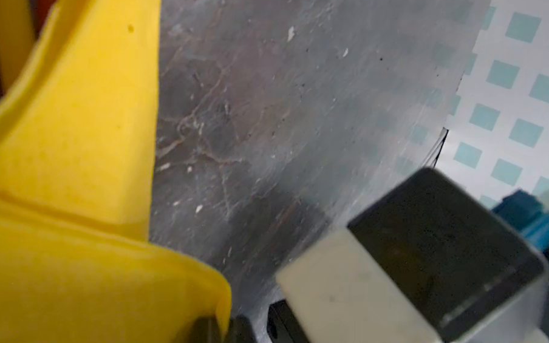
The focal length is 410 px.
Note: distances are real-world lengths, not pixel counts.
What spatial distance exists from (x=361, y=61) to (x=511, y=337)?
12.8cm

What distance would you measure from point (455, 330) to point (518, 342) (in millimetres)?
27

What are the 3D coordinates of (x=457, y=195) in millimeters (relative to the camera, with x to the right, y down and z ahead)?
(39, 4, 96)

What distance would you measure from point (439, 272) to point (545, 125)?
0.574 m

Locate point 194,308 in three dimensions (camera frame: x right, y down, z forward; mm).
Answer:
(-18, 27, 91)

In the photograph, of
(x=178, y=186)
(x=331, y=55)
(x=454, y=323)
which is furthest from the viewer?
(x=331, y=55)

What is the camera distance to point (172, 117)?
0.097 meters

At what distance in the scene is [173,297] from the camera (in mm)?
86

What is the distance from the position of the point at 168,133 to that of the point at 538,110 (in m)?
0.591

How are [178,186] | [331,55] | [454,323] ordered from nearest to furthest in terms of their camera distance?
[454,323] < [178,186] < [331,55]

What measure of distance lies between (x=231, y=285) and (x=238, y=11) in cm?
11.1

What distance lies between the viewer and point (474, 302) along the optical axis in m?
0.084

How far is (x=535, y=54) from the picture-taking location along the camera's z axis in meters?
0.538

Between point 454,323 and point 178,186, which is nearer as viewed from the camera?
point 454,323

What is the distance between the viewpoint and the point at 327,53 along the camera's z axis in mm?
159

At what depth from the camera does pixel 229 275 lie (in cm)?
16.9

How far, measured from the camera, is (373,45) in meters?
0.202

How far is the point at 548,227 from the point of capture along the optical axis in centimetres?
10.5

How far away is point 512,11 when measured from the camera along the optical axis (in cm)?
53.1

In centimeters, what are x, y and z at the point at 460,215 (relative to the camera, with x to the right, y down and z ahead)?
(3.8, 0.8, 9.3)

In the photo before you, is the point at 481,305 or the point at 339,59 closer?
the point at 481,305
